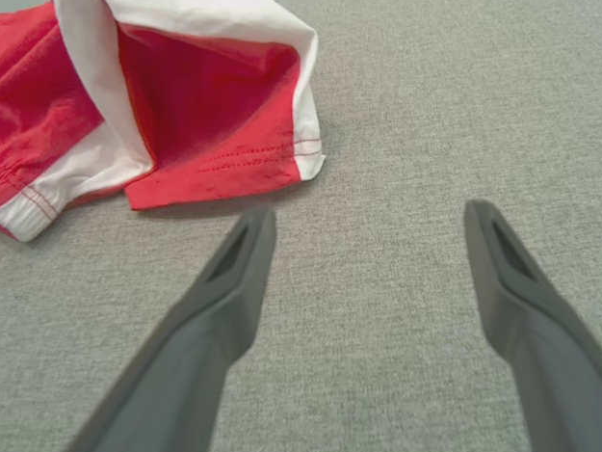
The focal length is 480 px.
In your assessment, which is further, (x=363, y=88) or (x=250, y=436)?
(x=363, y=88)

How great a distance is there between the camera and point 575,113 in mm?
209

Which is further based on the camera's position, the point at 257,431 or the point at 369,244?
the point at 369,244

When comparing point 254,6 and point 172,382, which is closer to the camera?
point 172,382

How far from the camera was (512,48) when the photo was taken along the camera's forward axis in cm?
25.4

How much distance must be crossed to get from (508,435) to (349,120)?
0.154 metres

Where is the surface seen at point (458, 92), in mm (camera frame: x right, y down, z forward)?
(81, -69, 235)

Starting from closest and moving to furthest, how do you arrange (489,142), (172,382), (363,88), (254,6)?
(172,382), (254,6), (489,142), (363,88)

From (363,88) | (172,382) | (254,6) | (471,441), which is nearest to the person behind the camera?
(172,382)

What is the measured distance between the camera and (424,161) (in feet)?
0.681

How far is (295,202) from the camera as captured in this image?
0.207 m

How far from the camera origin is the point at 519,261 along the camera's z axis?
8.6 cm

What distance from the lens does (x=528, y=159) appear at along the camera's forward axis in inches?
7.73

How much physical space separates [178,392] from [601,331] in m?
0.138

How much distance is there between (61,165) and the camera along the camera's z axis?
0.728 ft

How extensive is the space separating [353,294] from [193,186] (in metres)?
0.084

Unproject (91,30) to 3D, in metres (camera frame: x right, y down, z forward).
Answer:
(-0.079, -0.074, 0.182)

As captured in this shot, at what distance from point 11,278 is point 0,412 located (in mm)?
59

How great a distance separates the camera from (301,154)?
20.3 cm

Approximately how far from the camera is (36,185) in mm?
216

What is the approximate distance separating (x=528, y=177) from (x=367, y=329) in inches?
3.71

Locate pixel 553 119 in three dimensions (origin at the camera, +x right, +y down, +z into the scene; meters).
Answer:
(0.119, -0.050, 0.209)

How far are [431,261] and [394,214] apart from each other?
2.7 cm
